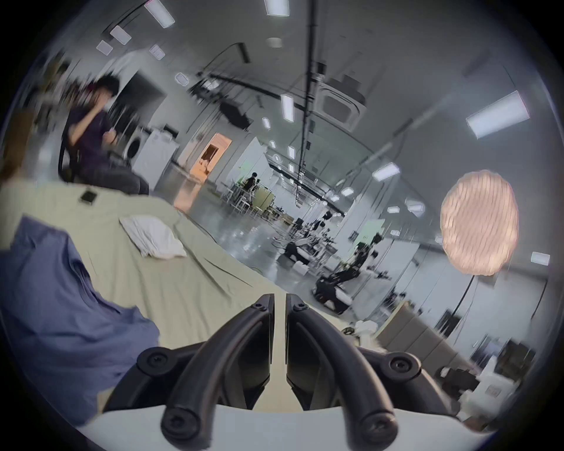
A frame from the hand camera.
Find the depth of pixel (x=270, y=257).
about 3244 mm
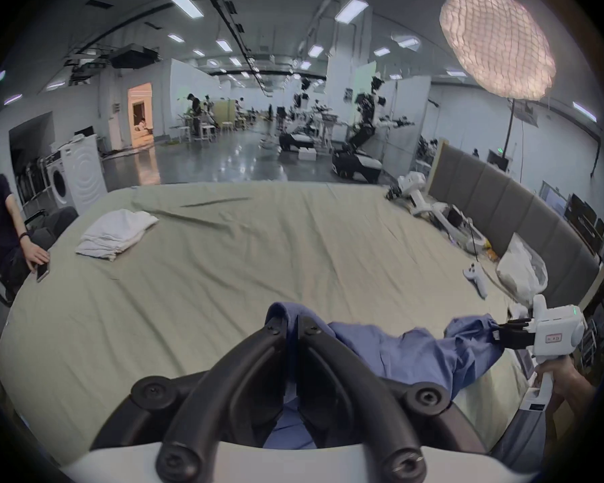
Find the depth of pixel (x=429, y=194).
about 1033 mm
